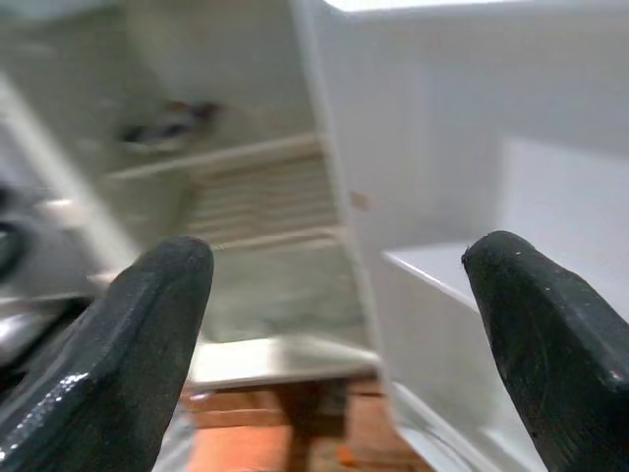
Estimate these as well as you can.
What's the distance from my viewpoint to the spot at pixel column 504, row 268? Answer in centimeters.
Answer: 8.3 centimeters
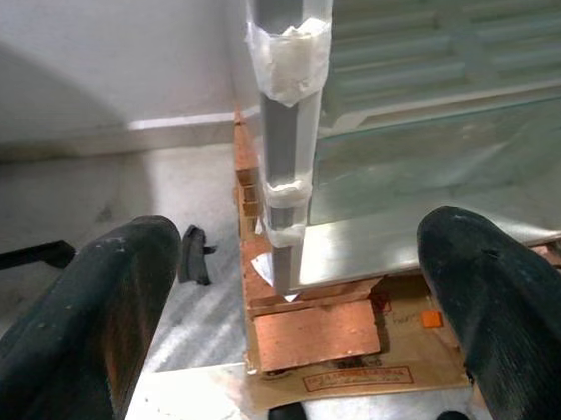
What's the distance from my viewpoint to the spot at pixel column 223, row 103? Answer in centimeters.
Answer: 83.9 centimeters
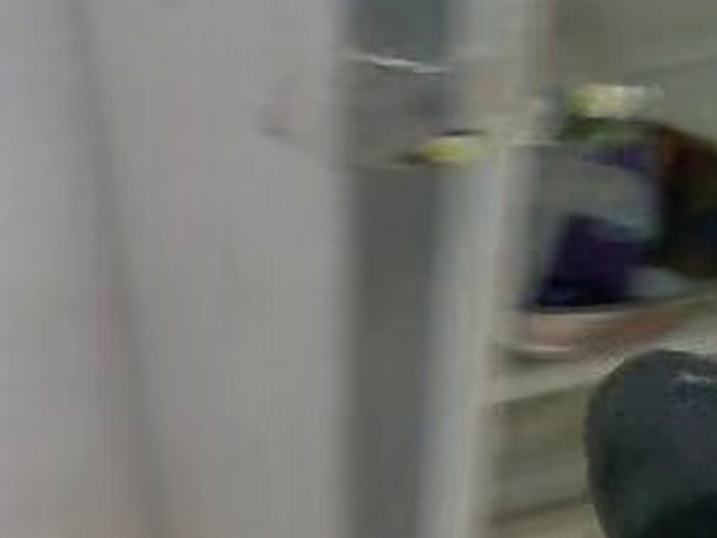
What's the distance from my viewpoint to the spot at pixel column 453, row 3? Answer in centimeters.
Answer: 17.5 centimeters
